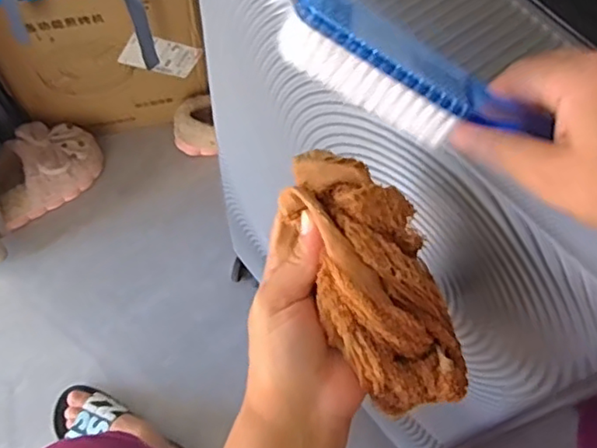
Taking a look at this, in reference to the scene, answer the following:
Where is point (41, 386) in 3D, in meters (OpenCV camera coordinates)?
(-0.481, 0.303, 1.168)

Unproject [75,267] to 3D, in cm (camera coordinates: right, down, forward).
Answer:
(-44.2, 8.6, 123.8)

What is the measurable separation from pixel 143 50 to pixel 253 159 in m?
0.425

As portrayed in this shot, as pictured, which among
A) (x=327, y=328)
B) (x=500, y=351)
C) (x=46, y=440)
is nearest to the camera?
(x=327, y=328)

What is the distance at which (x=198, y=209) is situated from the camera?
1263mm

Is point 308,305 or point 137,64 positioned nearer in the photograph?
point 308,305

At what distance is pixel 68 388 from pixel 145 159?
50.6cm

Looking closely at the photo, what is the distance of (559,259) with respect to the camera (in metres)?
0.361

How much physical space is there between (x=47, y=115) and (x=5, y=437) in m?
0.632

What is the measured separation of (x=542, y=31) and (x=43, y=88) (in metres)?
1.026

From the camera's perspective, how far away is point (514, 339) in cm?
45.0

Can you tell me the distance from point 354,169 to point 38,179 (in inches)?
42.14

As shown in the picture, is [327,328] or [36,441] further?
[36,441]

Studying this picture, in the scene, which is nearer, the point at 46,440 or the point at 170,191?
the point at 46,440

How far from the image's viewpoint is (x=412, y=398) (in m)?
0.346

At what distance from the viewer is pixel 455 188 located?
0.397 meters

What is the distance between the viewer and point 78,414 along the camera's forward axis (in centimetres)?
107.1

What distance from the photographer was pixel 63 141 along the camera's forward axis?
4.179 feet

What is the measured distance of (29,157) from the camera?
4.027ft

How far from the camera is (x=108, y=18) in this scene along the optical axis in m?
1.077

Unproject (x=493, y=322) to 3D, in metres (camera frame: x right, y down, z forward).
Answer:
(0.143, 0.072, 0.459)

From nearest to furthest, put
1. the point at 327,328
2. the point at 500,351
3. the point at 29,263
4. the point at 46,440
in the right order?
the point at 327,328 → the point at 500,351 → the point at 46,440 → the point at 29,263

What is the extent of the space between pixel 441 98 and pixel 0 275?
1.179 m
